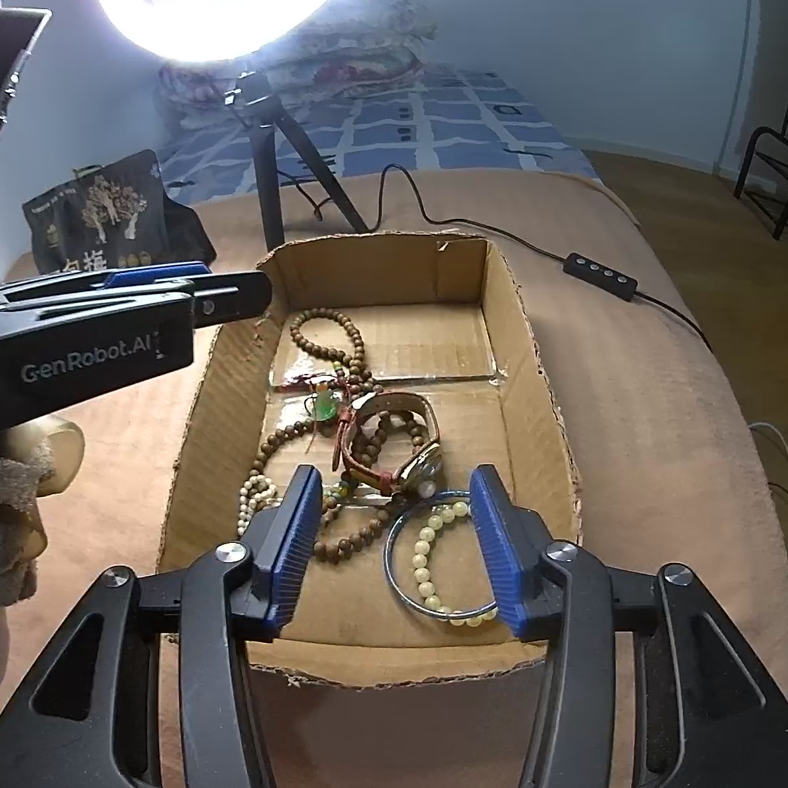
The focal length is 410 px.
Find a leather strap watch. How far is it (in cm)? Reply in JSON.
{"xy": [424, 466], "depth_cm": 20.1}
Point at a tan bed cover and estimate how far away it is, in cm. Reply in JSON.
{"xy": [668, 463], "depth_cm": 21.4}
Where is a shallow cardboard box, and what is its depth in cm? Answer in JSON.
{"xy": [435, 302], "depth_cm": 31.2}
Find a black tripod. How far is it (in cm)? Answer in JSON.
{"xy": [256, 107], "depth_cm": 26.4}
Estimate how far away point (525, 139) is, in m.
0.613
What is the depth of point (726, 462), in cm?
20.7
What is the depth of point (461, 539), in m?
0.194
